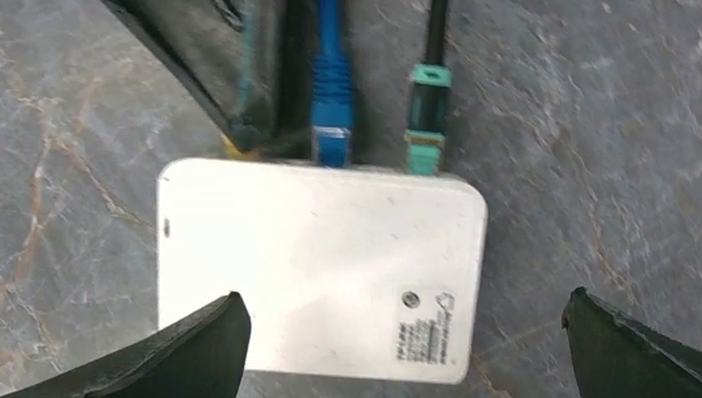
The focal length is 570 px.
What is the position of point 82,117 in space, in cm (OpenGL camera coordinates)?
(-9.4, 2.8, -21.4)

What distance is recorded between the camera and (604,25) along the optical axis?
0.20 meters

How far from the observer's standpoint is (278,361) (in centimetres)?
18.9

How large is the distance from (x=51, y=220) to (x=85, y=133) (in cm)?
3.4

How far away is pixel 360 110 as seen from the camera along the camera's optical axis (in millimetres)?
209

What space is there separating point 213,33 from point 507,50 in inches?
4.02

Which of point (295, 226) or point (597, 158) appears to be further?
point (597, 158)

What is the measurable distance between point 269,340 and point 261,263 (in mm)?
26

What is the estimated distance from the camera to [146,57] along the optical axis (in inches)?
8.36

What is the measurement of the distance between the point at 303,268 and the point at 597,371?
0.10 meters

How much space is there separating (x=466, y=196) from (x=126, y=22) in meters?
0.11

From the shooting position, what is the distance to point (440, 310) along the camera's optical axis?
18.3 cm

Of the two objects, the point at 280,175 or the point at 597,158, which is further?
the point at 597,158

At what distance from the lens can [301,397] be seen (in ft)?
0.70

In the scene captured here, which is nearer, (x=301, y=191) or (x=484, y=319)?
(x=301, y=191)

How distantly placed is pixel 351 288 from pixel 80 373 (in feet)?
0.33

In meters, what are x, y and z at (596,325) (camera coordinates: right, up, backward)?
(0.055, -0.028, -0.121)

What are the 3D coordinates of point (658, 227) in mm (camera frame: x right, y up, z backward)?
(117, -11, -204)

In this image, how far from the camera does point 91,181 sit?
8.46 inches

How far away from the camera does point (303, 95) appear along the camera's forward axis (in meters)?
0.21

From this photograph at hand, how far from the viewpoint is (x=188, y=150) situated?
21.3cm
